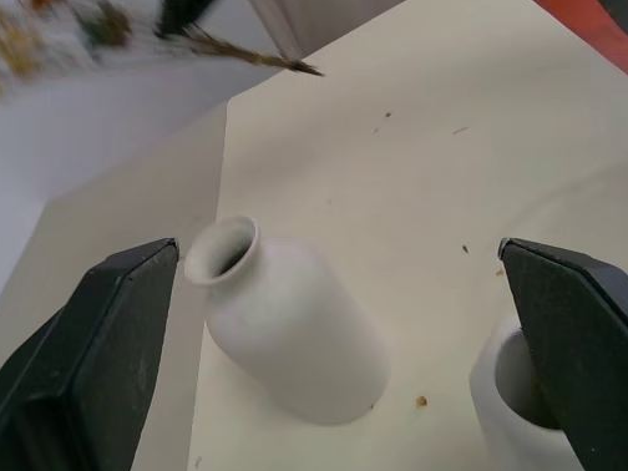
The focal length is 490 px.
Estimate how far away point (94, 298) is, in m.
0.072
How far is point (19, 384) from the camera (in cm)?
6.0
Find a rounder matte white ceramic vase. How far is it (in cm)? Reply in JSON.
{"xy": [284, 317], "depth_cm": 27.4}
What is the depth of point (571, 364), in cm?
8.0
